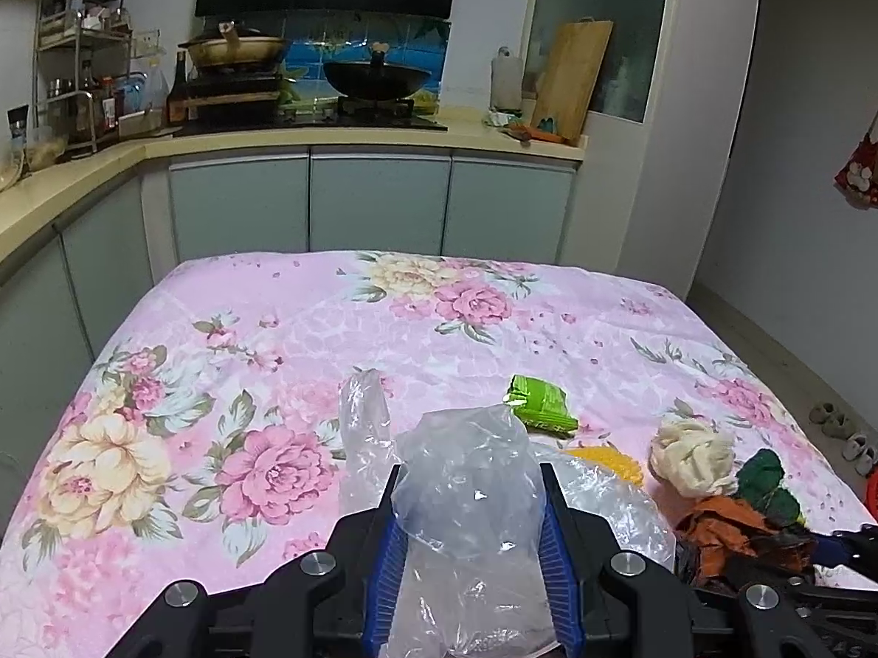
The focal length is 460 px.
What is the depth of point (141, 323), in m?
0.343
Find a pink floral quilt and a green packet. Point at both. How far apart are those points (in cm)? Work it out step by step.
Pink floral quilt: pixel (195, 456), depth ≈ 25.3 cm
Green packet: pixel (539, 402), depth ≈ 31.6 cm
Difference across the image ≈ 22.9 cm
Depth difference = 31.6 - 25.3 = 6.3 cm
Distance = sqrt(difference across the image^2 + depth difference^2) = sqrt(22.9^2 + 6.3^2) = 23.8 cm
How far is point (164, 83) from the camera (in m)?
1.028
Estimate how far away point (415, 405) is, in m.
0.328
